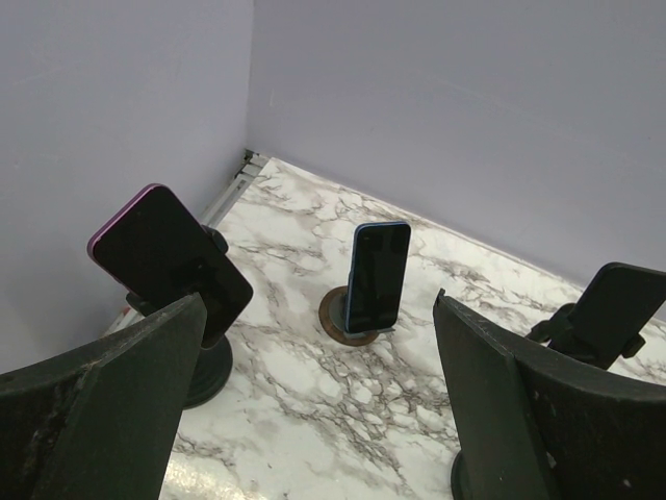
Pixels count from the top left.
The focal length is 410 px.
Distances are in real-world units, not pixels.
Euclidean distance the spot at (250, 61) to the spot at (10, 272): 17.8 inches
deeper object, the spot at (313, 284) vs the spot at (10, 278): The spot at (313, 284)
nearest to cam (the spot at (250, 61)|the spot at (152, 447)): The spot at (152, 447)
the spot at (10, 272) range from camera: 13.5 inches
